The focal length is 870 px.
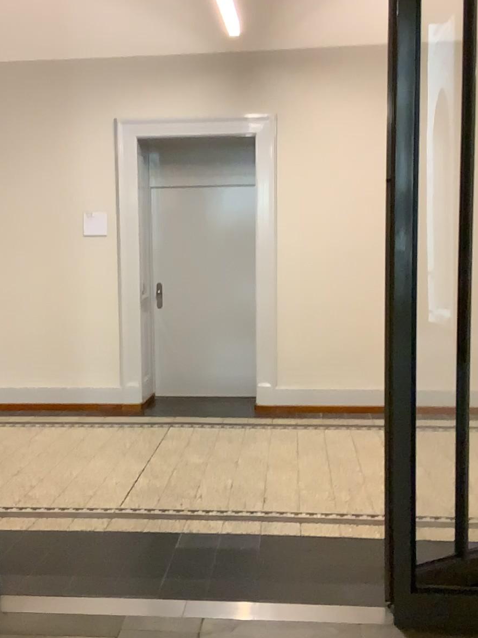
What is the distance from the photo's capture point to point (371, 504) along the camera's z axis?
4.79 meters

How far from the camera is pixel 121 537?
4.29 metres

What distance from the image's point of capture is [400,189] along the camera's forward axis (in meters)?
3.17

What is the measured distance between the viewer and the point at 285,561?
13.0 ft

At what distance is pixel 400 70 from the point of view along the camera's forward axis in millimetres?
3099

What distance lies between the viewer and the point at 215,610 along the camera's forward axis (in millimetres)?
3417

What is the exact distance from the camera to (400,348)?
3.29 meters

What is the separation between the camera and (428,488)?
3.97 m
